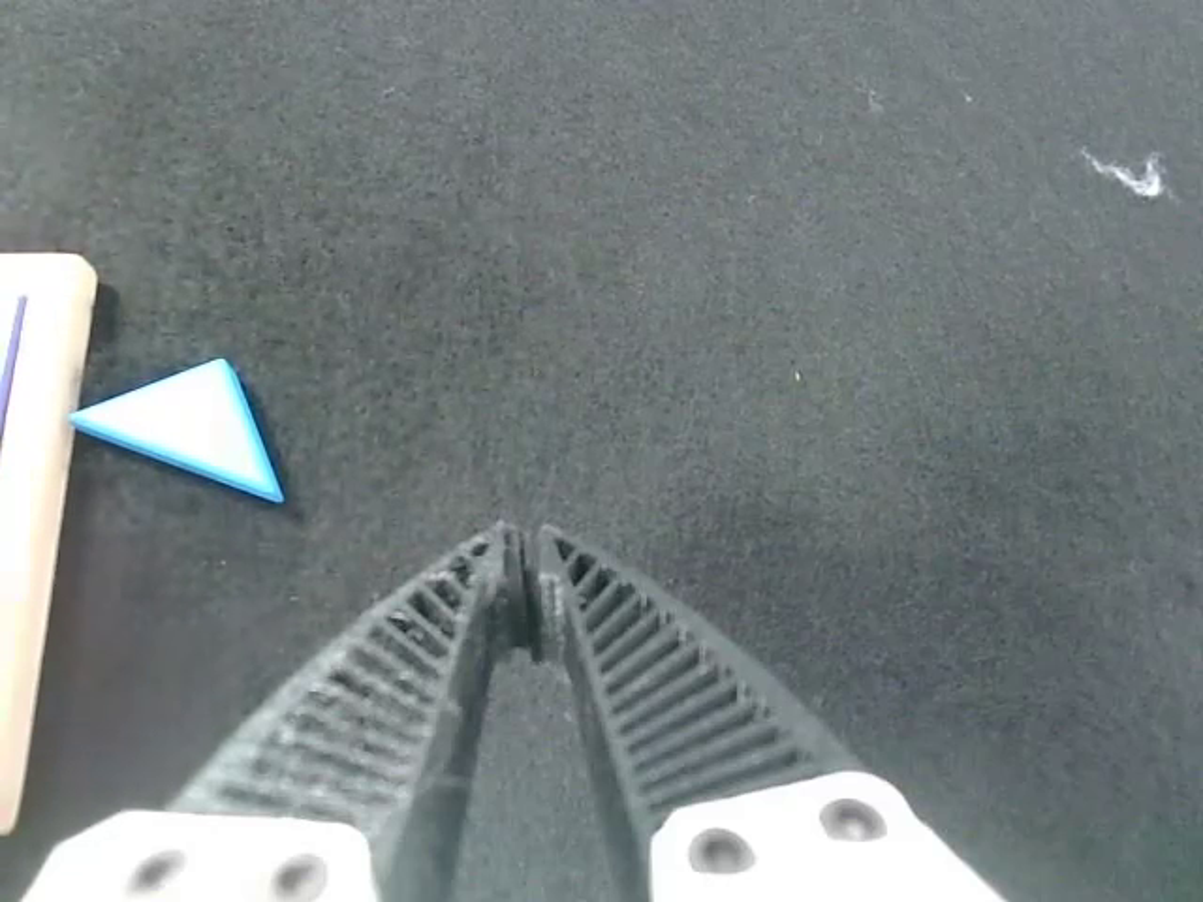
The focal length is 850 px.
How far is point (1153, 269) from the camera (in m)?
0.218
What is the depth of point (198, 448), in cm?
18.0
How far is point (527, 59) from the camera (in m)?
0.228
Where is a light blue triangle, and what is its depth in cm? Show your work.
Position in the image: (190, 429)
Edges: (174, 467), (213, 361)
Size in the image = sqrt((213 - 174)^2 + (467 - 361)^2) = 113 px
True size ≈ 2.4 cm
Depth = focal length * true size / size in the image = 850 * 2.4 / 113 = 18.1 cm
